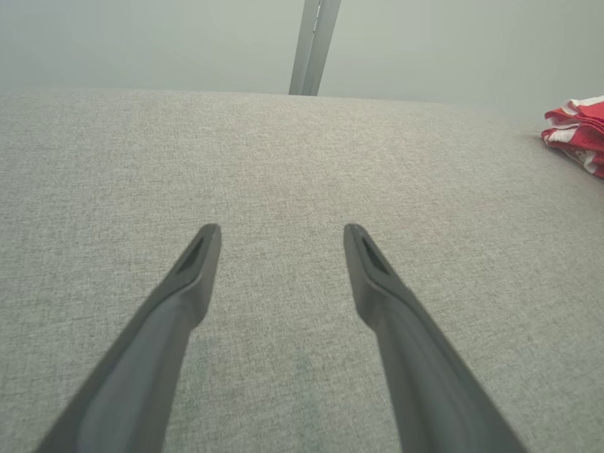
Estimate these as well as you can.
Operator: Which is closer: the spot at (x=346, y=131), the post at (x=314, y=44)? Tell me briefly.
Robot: The spot at (x=346, y=131), by the look of it.
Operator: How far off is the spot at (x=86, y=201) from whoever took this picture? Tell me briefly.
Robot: I'd say 17.7 cm.
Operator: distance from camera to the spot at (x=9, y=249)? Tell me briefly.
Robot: 14.4 cm or so.
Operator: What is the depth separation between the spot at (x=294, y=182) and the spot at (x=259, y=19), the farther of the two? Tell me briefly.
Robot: by 33.0 cm
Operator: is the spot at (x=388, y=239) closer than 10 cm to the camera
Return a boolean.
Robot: False
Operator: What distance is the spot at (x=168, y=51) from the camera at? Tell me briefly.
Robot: The spot at (x=168, y=51) sits about 54.1 cm away.
